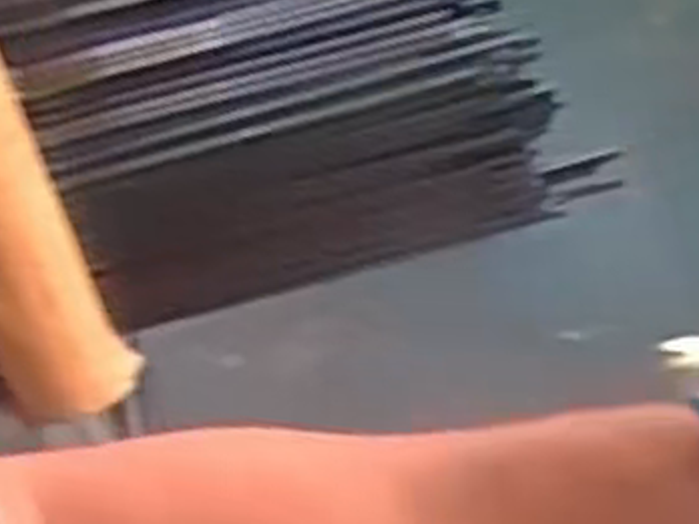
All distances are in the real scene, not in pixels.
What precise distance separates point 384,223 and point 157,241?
0.196 m

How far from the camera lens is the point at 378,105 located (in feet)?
4.718

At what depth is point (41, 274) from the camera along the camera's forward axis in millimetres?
1302

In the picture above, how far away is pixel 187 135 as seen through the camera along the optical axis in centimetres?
141.1

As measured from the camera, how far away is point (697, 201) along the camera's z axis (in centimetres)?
229.9

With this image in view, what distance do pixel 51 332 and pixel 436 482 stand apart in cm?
87.4

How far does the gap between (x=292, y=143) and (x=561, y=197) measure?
25.9cm

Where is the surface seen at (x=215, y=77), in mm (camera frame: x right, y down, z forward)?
(-118, -165, 1458)

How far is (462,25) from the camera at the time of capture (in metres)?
1.470

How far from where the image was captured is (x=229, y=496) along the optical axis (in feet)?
1.601

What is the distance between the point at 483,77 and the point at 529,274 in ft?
3.259

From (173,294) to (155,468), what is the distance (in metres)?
0.960

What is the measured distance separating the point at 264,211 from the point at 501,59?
10.01 inches

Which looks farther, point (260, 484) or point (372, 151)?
point (372, 151)

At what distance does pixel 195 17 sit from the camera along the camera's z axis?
5.031ft

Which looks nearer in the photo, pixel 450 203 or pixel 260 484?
pixel 260 484

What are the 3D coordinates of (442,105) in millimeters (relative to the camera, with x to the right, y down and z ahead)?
(82, -139, 1420)

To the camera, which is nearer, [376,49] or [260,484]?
[260,484]

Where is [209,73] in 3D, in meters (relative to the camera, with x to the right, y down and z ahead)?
(-0.124, -0.169, 1.458)

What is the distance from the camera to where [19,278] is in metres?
1.284

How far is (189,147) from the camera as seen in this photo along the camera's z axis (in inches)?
55.31
